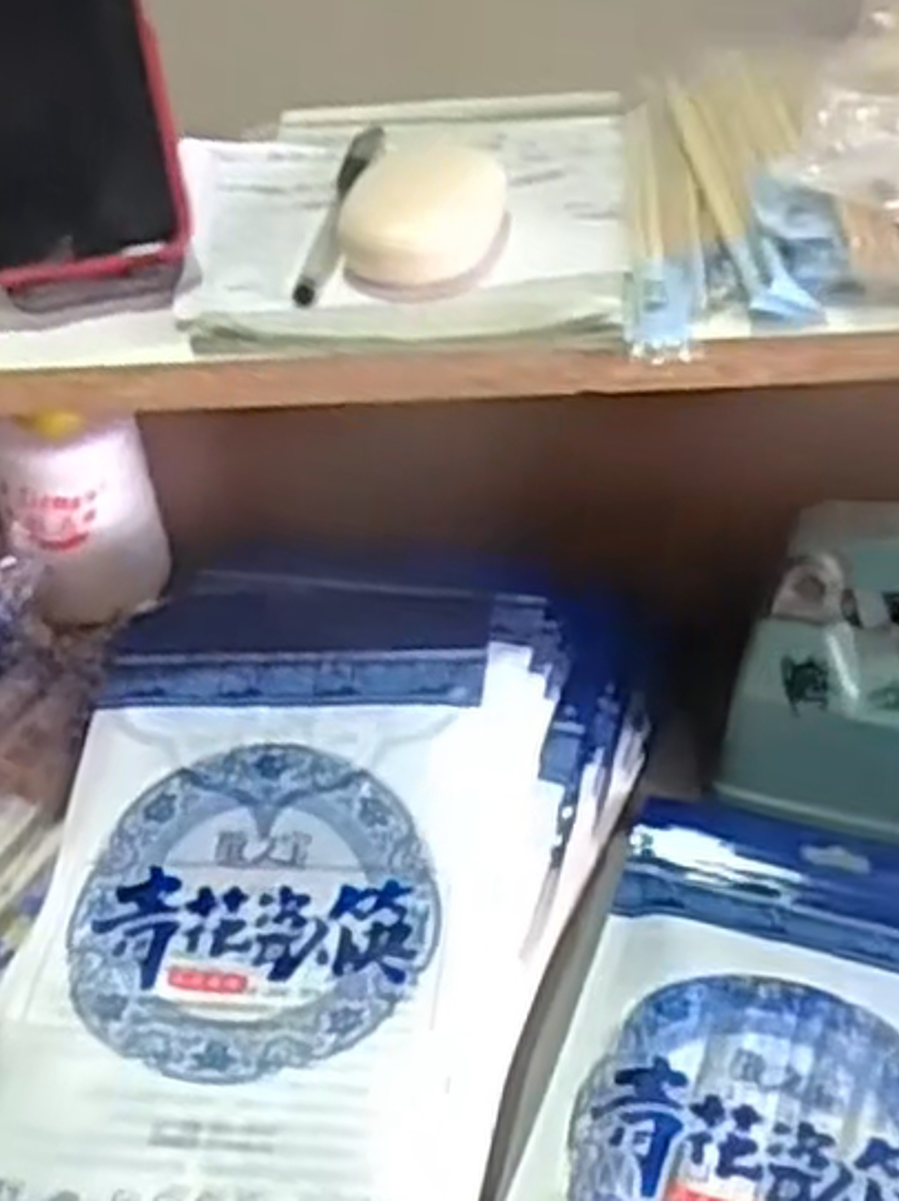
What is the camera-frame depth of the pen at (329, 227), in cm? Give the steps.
Edge pixels: (373, 124), (301, 308)
Real size parallel to the image plane ≈ 7.7 cm
Size in the image = √((373 - 301)² + (308 - 124)²) = 198 px
Focal length ≈ 1510 px
Distance = focal length × real size / size in the image = 1510 × 7.7 / 198 = 58.7 cm
